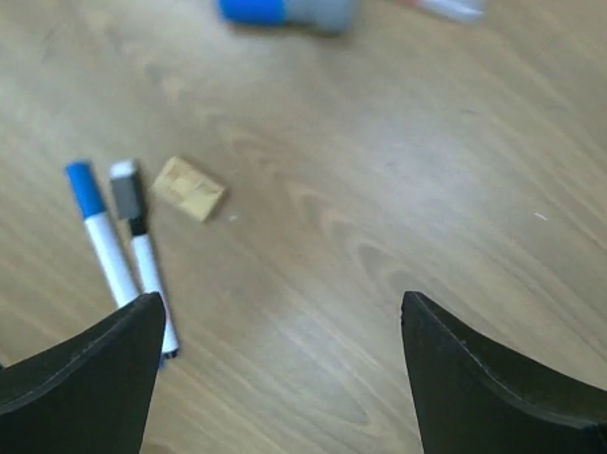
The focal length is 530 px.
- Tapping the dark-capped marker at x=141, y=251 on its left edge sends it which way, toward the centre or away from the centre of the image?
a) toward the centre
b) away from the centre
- a
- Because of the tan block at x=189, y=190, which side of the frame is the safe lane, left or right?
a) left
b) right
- b
